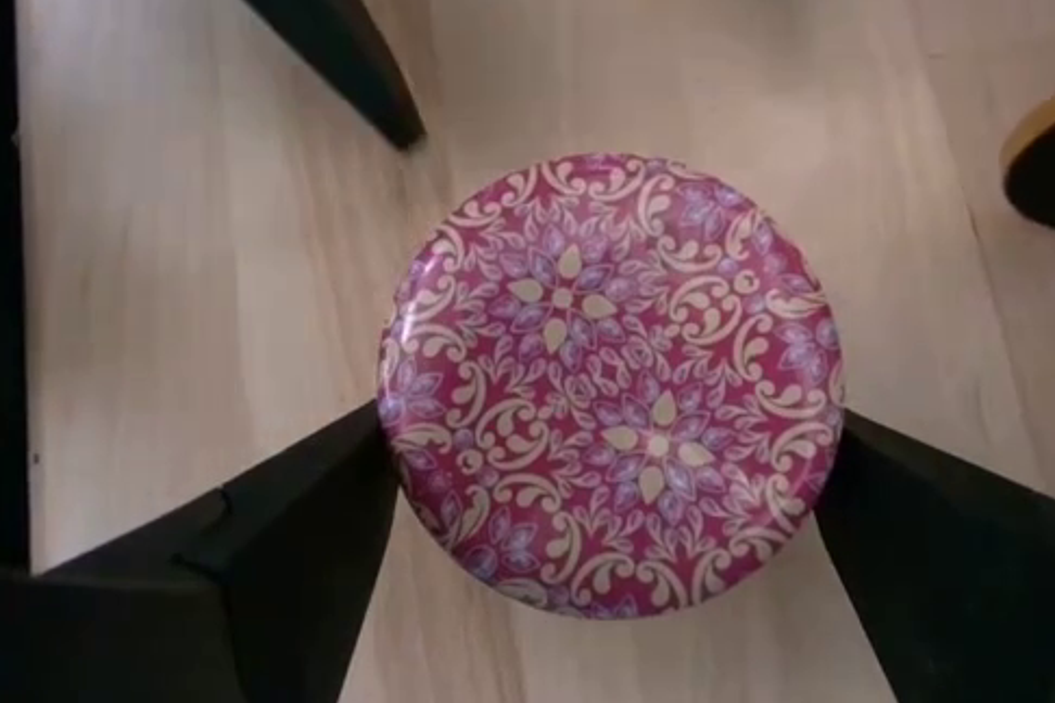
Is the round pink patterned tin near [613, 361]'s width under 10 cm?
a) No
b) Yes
b) Yes
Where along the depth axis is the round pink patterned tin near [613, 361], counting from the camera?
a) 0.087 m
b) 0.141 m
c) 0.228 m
a) 0.087 m
